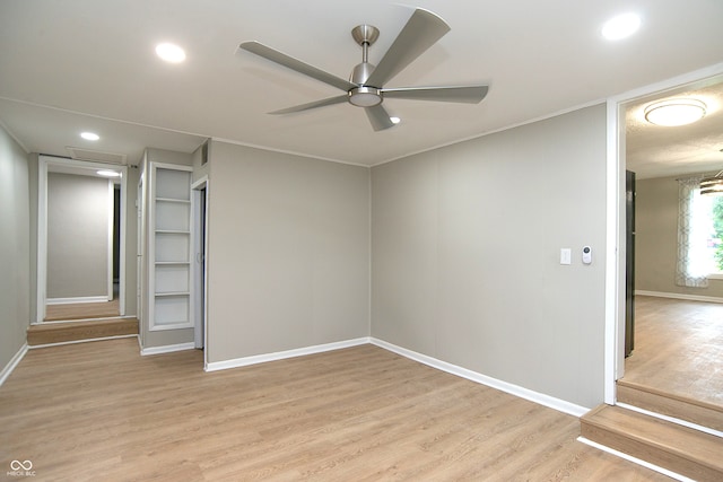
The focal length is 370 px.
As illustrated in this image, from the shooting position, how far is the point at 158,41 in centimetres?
211

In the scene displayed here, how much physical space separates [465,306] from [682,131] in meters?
3.14

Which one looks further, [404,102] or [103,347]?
[103,347]

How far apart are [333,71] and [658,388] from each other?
10.6 ft

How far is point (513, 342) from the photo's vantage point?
11.4ft

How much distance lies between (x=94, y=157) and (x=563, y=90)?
568 centimetres

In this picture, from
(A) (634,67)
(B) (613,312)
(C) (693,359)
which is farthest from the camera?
(C) (693,359)

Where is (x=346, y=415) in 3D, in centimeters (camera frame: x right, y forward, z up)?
(-12, 303, -142)

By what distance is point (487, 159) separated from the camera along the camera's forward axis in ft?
12.3

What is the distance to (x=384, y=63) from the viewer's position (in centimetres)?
169

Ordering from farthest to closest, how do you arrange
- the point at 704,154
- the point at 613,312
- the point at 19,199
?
the point at 704,154 → the point at 19,199 → the point at 613,312

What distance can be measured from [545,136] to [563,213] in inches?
28.0

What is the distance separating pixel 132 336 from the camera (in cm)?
541

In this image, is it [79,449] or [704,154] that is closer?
[79,449]

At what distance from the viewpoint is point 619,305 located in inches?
112

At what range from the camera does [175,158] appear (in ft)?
15.8

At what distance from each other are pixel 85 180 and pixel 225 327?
16.5ft

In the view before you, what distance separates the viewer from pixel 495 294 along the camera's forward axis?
3662mm

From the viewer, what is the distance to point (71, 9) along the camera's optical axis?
1.84 meters

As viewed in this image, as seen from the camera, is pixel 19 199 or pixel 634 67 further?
pixel 19 199

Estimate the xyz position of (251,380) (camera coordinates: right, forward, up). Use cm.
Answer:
(-111, 376, -141)

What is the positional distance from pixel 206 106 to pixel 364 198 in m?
2.61

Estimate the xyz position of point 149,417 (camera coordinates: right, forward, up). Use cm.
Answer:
(-168, 296, -140)
